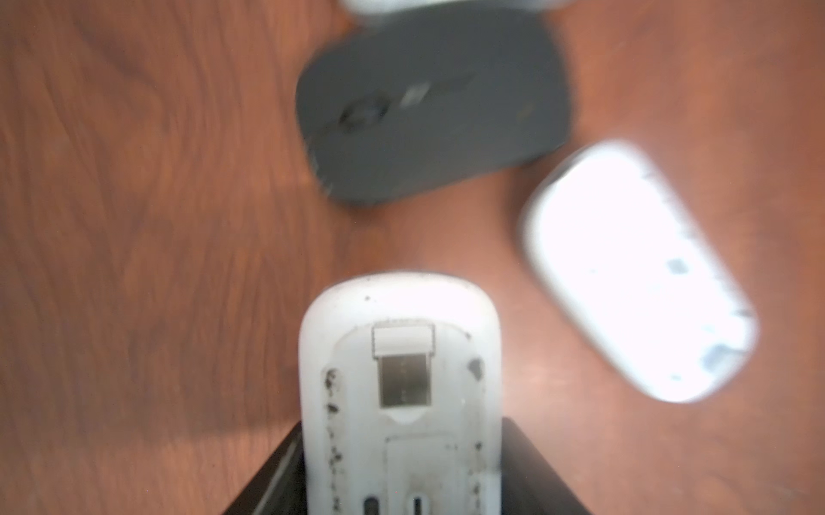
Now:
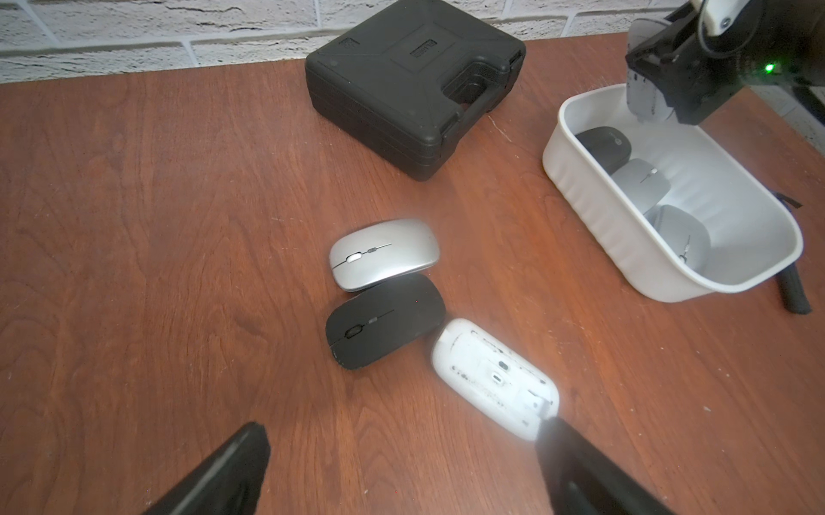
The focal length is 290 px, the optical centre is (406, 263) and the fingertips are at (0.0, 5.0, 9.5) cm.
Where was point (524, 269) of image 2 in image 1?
[759, 66]
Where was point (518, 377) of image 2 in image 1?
[698, 294]
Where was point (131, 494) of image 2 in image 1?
out of view
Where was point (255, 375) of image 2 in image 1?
[139, 172]
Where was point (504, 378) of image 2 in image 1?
[663, 290]
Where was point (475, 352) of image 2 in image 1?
[625, 225]
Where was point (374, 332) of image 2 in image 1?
[410, 130]
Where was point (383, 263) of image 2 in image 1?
out of view
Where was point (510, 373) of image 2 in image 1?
[683, 283]
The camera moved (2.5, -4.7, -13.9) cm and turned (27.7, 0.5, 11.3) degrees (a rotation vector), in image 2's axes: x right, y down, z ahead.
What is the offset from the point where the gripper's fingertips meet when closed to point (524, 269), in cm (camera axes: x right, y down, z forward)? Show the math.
In image 1: (759, 66)
Lens distortion: small
Without the rotation = (759, 66) rotated by (-27.7, -0.5, -11.3) degrees = (659, 182)
Disparity in x = 659 - 524 = 135 px
Pixels from centre = 659 - 406 = 253 px
Depth = (focal length · move right - pixels from centre · move ahead) / disparity = (290 · 2.5 - 253 · (-13.9)) / 135 = (725 - (-3516.7)) / 135 = 4241.7 / 135 = 31.4 cm
Right of the camera ≈ 12.8 cm
Down from the camera ≈ 0.5 cm
From the fingertips = (right, down, depth) - fingertips = (12.8, 0.5, 31.4) - (0.0, 5.0, 9.5) = (12.8, -4.5, 21.9) cm
Would the fingertips close on that exact spot? no
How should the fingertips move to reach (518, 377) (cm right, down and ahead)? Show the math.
In image 1: (698, 294)
Lens distortion: small
Without the rotation = (698, 294) rotated by (-27.7, -0.5, -11.3) degrees = (746, 383)
Disparity in x = 746 - 518 = 228 px
Pixels from centre = 746 - 406 = 340 px
Depth = (focal length · move right - pixels from centre · move ahead) / disparity = (290 · 2.5 - 340 · (-13.9)) / 228 = (725 - (-4726)) / 228 = 5451 / 228 = 23.9 cm
Right of the camera ≈ 9.3 cm
Down from the camera ≈ 8.8 cm
From the fingertips = (right, down, depth) - fingertips = (9.3, 8.8, 23.9) - (0.0, 5.0, 9.5) = (9.3, 3.8, 14.4) cm
Would the fingertips close on that exact spot? no
